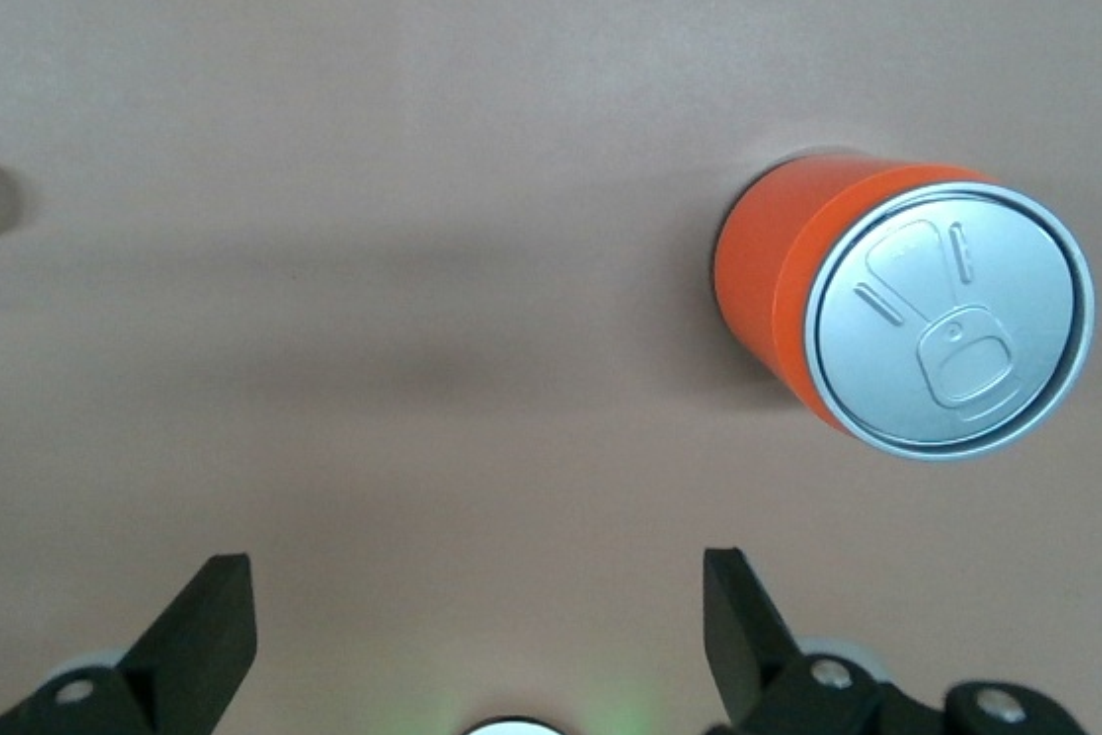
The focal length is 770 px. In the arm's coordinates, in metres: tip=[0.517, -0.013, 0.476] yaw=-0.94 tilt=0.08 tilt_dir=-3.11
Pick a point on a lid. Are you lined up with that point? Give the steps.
Lid: at (948, 309)
Where the gripper would land: (538, 248)
Offset right in the image ≈ 0.240 m
Offset up in the image ≈ -0.008 m
Image right, in the arm's axes = (cos(yaw), sin(yaw)) = (cos(-0.94), sin(-0.94)) = (0.590, -0.808)
Image up, in the arm's axes = (-sin(yaw), cos(yaw)) = (0.808, 0.590)
Move = offset right * image right + offset up * image up = 0.240 * (0.590, -0.808) + (-0.008) * (0.808, 0.590) = (0.135, -0.199) m
Goal = tip + move = (0.517, -0.013) + (0.135, -0.199) = (0.652, -0.212) m
Length of the move = sqrt(0.135^2 + (-0.199)^2) = 0.240 m
Lined up (within 0.02 m)? 0.240 >= 0.02, so no
